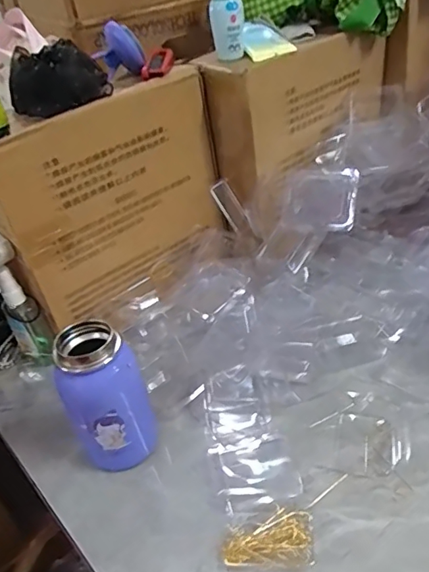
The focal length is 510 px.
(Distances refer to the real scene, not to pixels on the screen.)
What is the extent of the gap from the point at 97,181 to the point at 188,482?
34.8 centimetres

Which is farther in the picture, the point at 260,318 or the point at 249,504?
the point at 260,318

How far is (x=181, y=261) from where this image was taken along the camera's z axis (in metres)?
0.71

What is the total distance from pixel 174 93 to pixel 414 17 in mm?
366

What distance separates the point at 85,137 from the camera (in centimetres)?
56.8

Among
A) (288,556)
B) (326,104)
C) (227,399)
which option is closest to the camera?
(288,556)

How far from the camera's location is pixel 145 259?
676mm

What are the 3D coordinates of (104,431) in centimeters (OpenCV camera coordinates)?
(-9.9, 13.3, 45.2)

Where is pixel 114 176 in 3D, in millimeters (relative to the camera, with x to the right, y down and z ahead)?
(-115, -124, 610)

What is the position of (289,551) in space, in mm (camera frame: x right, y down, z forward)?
(61, 216, 389)

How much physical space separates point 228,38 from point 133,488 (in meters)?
0.52

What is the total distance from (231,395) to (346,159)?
1.186ft

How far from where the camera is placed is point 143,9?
0.80m

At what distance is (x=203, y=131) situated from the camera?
67.2 cm

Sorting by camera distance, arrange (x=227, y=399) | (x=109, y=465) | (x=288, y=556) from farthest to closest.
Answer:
(x=227, y=399), (x=109, y=465), (x=288, y=556)

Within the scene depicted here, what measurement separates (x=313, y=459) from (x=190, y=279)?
27.6 cm

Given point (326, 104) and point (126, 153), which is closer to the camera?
point (126, 153)

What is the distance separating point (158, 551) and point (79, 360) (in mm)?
176

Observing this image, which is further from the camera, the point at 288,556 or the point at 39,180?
the point at 39,180

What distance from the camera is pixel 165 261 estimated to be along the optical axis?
69.8 cm

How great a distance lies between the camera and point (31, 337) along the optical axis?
2.087 feet

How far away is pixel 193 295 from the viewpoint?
65.3cm

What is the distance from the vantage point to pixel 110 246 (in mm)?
635
